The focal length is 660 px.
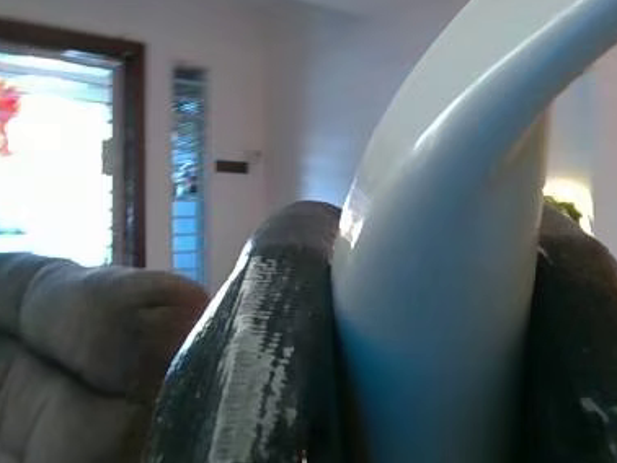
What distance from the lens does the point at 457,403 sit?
0.066 m

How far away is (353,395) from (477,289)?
0.057 feet

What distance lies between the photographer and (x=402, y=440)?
6.8 cm

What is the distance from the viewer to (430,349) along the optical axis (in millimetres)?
63

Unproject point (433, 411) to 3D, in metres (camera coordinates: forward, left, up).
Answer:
(0.066, -0.012, -0.018)

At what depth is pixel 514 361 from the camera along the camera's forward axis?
0.066 meters

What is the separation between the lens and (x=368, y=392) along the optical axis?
0.067 metres

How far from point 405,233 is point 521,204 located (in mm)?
11

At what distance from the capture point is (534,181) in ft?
0.200

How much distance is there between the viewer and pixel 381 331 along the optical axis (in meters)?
0.064

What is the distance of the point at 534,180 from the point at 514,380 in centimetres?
2.1

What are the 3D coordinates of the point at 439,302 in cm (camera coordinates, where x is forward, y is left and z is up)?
(6.1, -1.2, -0.7)

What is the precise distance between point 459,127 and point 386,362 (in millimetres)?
24

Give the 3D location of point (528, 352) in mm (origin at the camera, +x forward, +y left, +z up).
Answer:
(67, -22, -12)

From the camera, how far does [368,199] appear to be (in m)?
0.064

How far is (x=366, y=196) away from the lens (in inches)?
2.54
